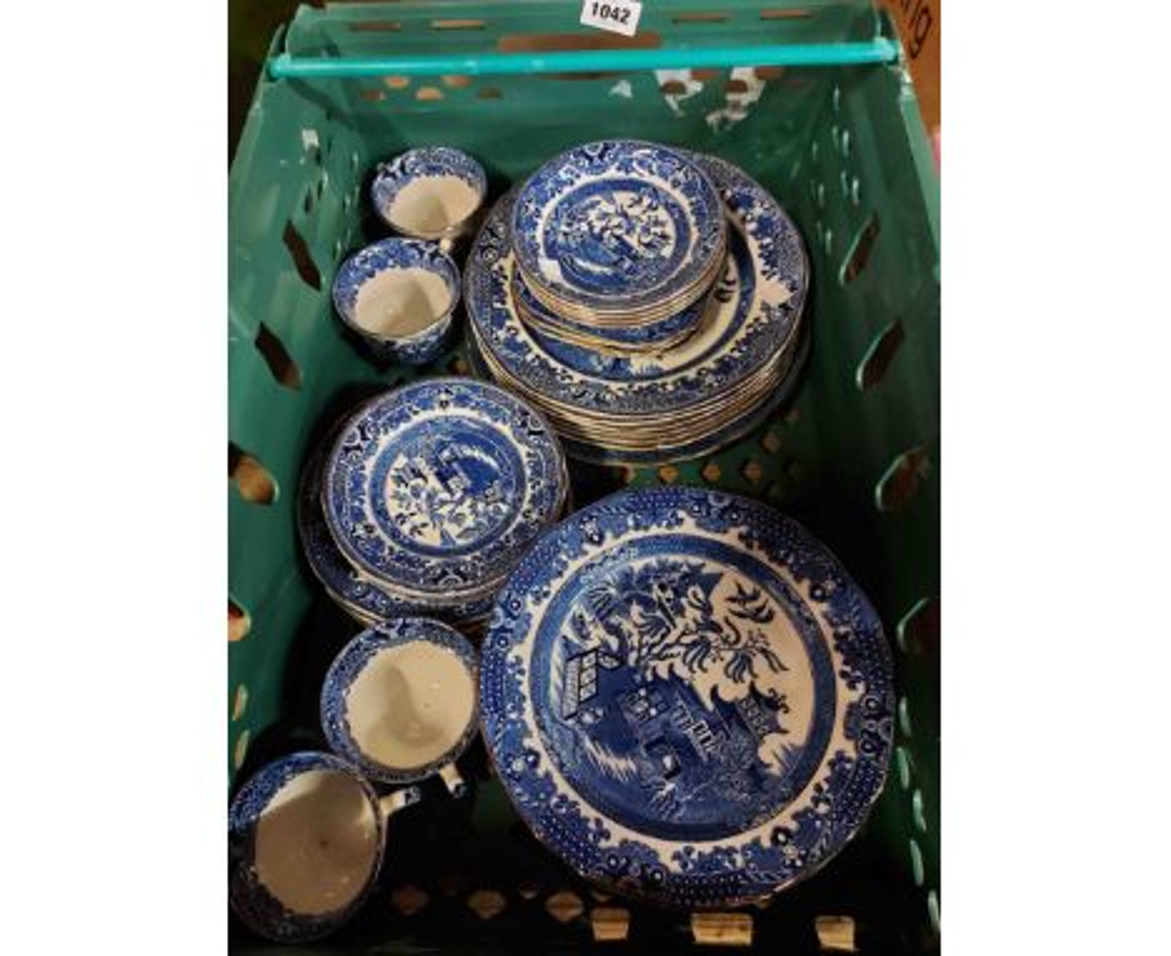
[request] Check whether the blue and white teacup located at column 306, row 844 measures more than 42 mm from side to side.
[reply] Yes
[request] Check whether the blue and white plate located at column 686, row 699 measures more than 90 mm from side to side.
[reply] Yes
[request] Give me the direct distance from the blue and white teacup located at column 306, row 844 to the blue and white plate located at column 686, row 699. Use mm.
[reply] About 215 mm, straight-line.
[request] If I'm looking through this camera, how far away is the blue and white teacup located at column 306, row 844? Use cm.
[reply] About 70.5 cm from the camera.
